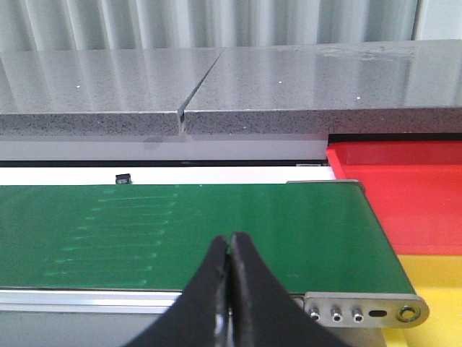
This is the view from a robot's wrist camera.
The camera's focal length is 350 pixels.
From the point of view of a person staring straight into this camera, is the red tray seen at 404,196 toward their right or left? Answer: left
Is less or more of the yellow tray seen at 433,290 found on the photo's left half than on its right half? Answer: less
